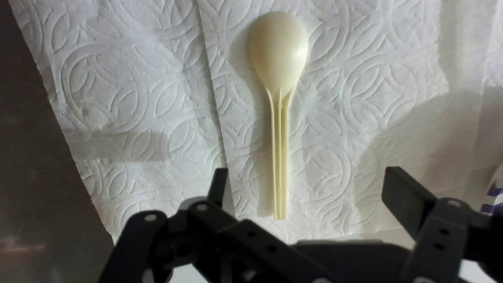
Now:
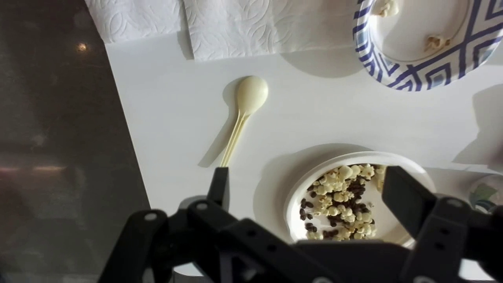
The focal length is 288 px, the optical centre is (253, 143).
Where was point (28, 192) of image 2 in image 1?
out of view
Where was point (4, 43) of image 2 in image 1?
out of view
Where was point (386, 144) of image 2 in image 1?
out of view
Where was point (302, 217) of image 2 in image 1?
out of view
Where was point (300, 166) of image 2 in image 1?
out of view
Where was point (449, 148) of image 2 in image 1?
out of view
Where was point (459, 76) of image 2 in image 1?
out of view
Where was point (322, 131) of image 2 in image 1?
out of view
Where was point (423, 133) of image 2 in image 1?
out of view
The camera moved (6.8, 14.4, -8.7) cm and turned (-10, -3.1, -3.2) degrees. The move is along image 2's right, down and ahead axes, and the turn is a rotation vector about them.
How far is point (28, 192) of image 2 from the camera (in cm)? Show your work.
Same point in image 1: out of view, so can't triangulate
Depth by eye ≈ 146.2 cm
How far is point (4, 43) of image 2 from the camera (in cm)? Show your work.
Same point in image 1: out of view, so can't triangulate
Depth by eye ≈ 108.9 cm
